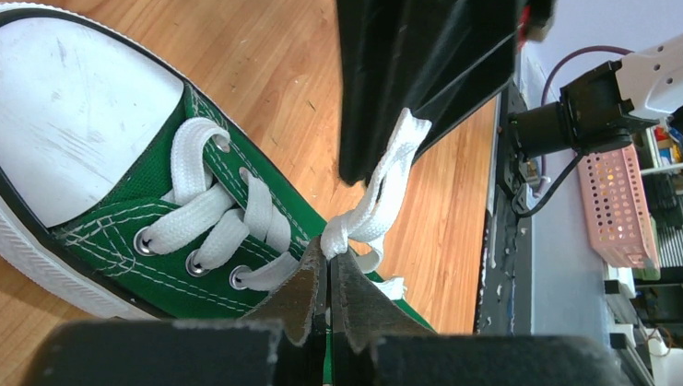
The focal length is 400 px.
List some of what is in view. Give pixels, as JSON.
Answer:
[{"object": "laces", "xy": [379, 191]}]

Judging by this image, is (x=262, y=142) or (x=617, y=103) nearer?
(x=262, y=142)

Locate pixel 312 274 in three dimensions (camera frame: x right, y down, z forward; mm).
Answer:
(-8, 21, 105)

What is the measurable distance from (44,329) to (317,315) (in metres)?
0.109

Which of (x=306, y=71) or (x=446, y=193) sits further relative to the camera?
(x=446, y=193)

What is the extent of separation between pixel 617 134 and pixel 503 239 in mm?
165

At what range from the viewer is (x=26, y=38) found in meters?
0.107

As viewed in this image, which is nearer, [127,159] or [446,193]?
[127,159]

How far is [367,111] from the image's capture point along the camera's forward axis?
15.0 centimetres

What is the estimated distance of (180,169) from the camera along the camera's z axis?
0.422 feet

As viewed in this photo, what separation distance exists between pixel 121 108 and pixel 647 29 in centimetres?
84.4

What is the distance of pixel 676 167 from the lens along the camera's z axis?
394.5cm

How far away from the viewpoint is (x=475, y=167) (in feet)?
1.422

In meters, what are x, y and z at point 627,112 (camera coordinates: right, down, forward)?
(0.296, -0.083, 0.417)

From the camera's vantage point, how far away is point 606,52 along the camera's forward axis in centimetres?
73.1

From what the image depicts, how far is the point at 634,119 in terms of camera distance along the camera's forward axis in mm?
417

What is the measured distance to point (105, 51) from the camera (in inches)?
4.89

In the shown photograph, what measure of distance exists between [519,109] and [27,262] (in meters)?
0.599
